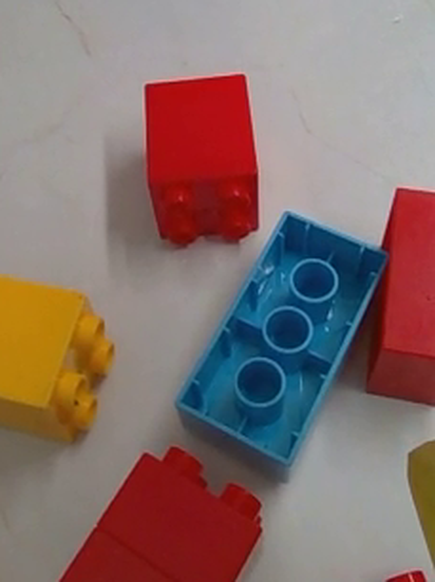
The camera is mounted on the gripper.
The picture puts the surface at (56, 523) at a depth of 201 mm.
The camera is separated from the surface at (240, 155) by 212 mm.
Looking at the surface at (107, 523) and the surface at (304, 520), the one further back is the surface at (304, 520).
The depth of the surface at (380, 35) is 271 mm.
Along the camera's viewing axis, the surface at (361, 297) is 211 mm out.
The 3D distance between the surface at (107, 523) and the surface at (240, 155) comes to 104 mm.
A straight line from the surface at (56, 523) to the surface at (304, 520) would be 64 mm long.
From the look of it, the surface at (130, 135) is 257 mm from the camera.
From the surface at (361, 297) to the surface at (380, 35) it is 115 mm.
